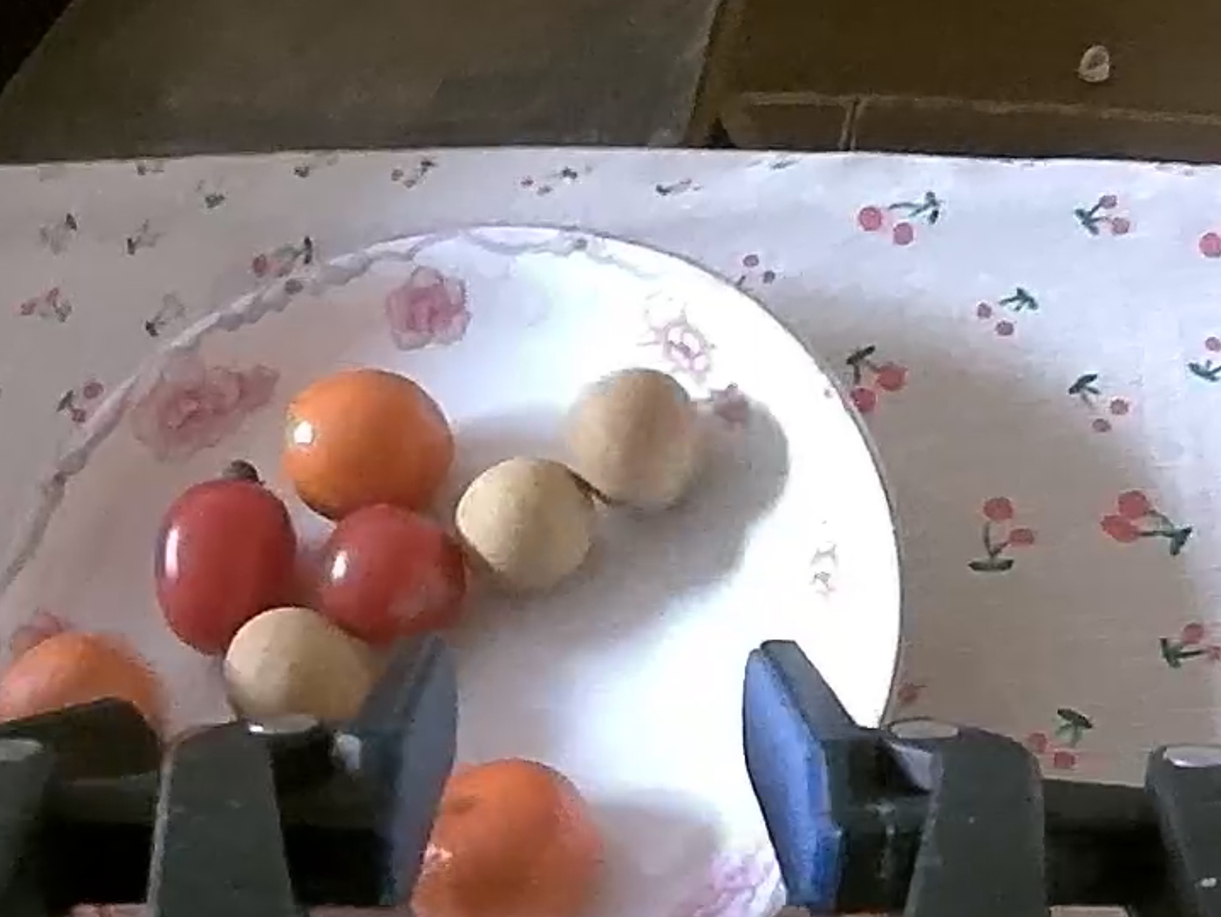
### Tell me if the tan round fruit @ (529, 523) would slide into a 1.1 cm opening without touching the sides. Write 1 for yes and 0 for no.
0

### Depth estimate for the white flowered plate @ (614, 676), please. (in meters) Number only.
0.24

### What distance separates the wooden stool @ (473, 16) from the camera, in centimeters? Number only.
41

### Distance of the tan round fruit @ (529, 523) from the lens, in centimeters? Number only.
24

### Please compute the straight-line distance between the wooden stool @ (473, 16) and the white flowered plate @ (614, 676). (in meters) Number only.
0.25

